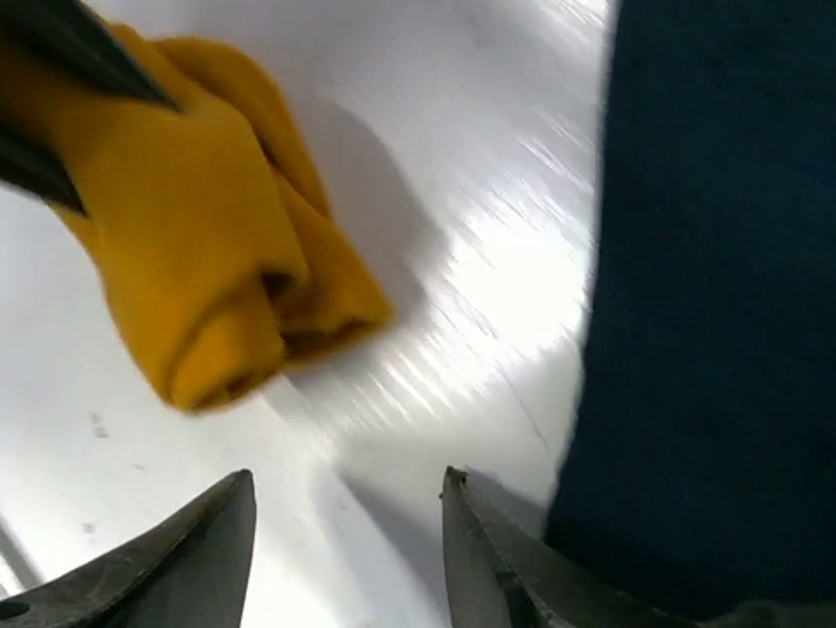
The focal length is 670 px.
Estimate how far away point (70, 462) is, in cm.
23.0
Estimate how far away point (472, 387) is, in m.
0.144
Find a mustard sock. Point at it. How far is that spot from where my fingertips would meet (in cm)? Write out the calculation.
Where the fingertips would meet: pixel (345, 491), depth ≈ 14.9 cm
Mustard sock: pixel (231, 278), depth ≈ 11.9 cm
Ahead = object depth − fingertip depth = 11.9 − 14.9 = -3.0 cm
Right of the fingertips ≈ -1.9 cm
Down from the fingertips ≈ -4.1 cm
Total distance = √(ahead² + right² + down²) = √((-3.0)² + (-1.9)² + (-4.1)²) = 5.4 cm
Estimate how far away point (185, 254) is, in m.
0.121
